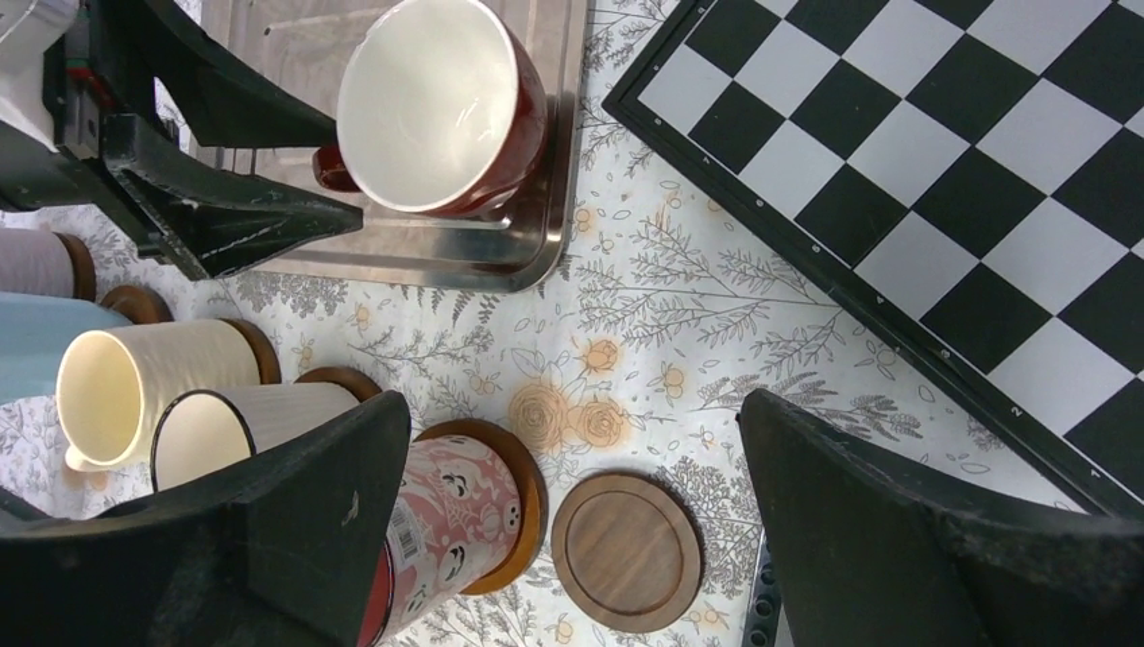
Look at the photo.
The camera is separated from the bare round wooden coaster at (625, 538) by 12.9 inches.
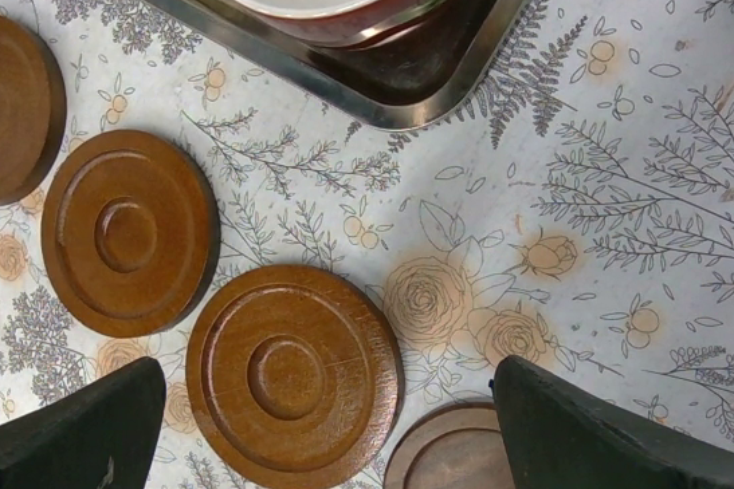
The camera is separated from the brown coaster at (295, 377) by 11.0 inches.
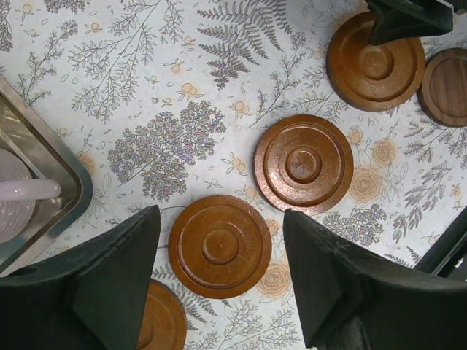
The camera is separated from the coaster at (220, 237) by 13.2 inches.
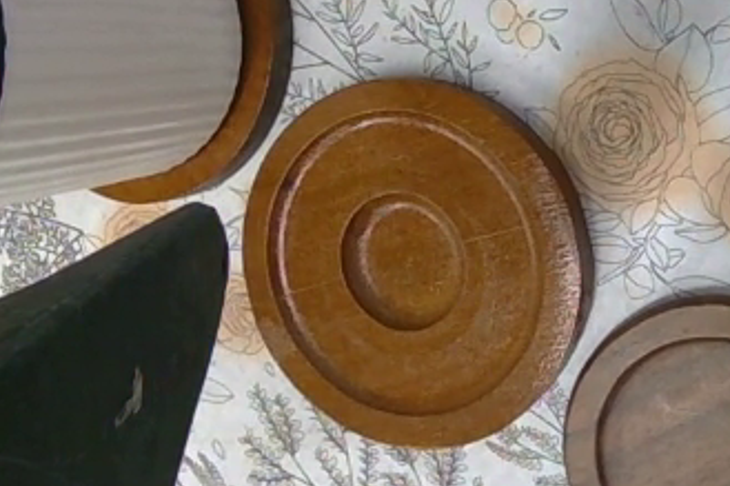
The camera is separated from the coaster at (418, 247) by 11.2 inches.
